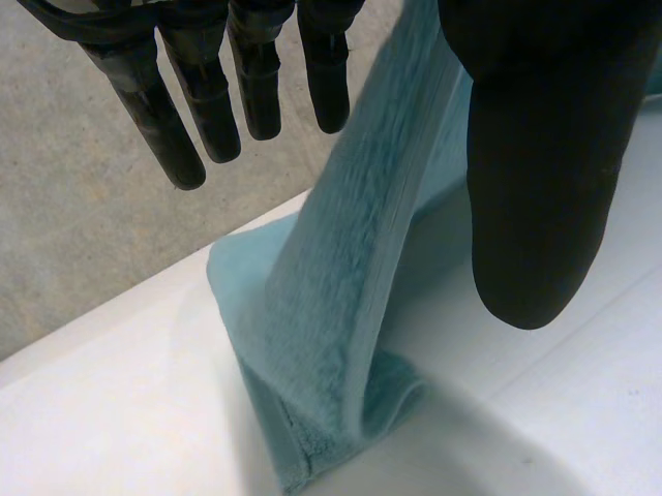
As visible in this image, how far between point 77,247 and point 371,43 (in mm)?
554

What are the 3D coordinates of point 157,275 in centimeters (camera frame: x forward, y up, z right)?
(60.3, -3.6, -26.0)

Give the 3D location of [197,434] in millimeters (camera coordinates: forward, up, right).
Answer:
(212, -96, -71)

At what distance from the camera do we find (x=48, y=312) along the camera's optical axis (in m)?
0.578

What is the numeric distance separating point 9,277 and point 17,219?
0.082m

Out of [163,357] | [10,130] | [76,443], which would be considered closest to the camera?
[76,443]

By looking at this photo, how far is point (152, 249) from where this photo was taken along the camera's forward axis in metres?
0.611

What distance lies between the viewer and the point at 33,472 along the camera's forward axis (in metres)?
0.255

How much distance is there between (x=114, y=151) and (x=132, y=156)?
2.4cm

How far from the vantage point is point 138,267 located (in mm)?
609

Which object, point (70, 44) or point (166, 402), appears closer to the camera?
point (166, 402)

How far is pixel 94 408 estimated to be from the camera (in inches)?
11.60

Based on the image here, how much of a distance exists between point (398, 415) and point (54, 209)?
57.9 cm

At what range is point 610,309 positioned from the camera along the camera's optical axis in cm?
17.4

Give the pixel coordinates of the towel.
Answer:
(331, 311)

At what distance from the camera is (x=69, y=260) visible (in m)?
0.574

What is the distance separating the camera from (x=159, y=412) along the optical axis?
0.248m

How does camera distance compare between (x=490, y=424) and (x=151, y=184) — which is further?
(x=151, y=184)
